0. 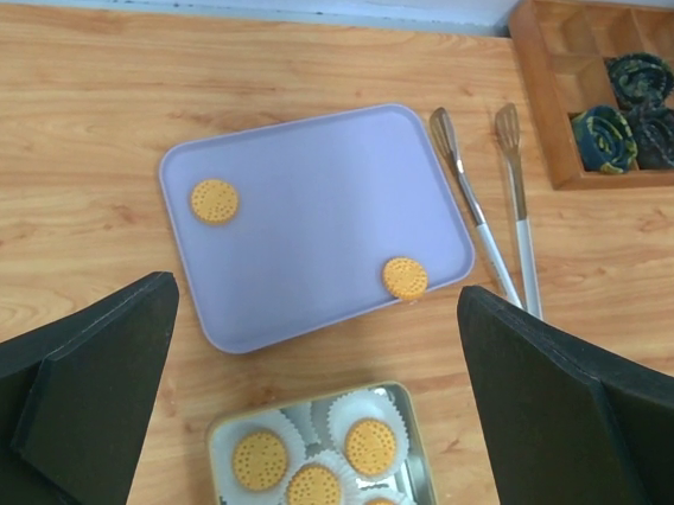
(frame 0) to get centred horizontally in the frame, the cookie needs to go right.
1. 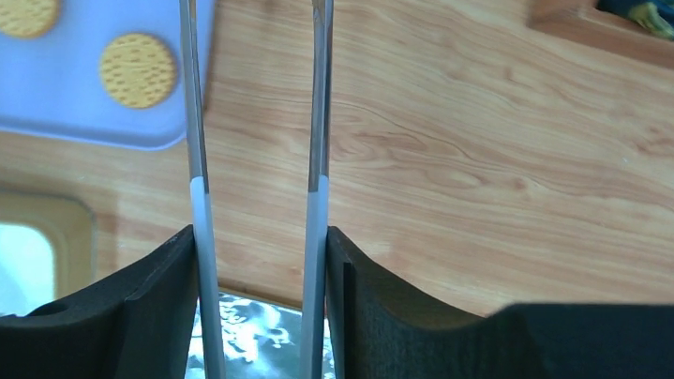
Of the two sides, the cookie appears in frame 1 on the left.
